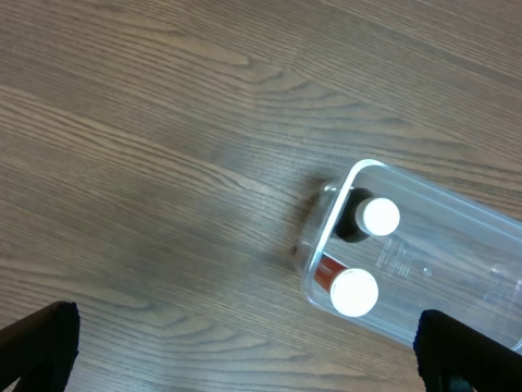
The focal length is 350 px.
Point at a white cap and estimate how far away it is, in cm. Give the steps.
Pixel: (355, 284)
Edges: (353, 268), (353, 316)
Size in the image = 316 - 268 = 48 px
Physical size ~ 3.4 cm
Distance = focal length * physical size / size in the image = 350 * 3.4 / 48 = 24.8 cm
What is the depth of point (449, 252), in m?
0.401
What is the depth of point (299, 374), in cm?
38.6
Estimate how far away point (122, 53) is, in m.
0.372
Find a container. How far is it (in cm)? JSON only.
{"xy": [410, 257], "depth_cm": 39.7}
